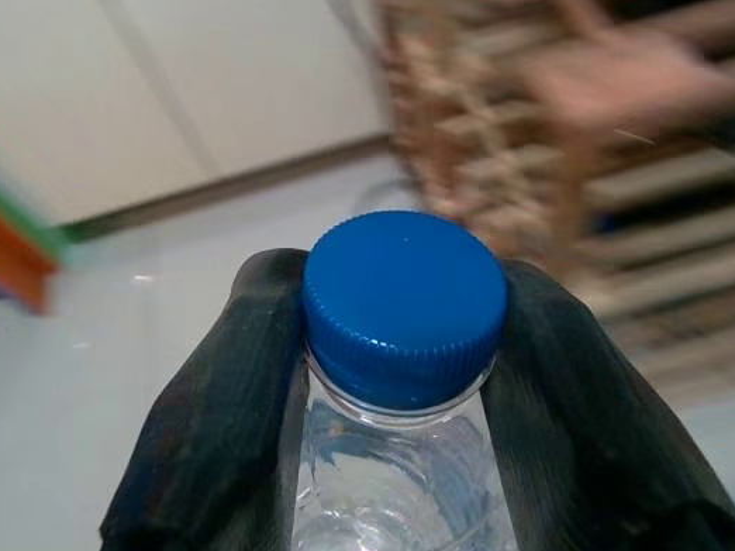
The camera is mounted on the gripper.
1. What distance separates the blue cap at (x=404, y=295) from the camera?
About 0.076 m from the camera.
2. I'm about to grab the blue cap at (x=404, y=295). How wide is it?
The blue cap at (x=404, y=295): about 0.026 m.
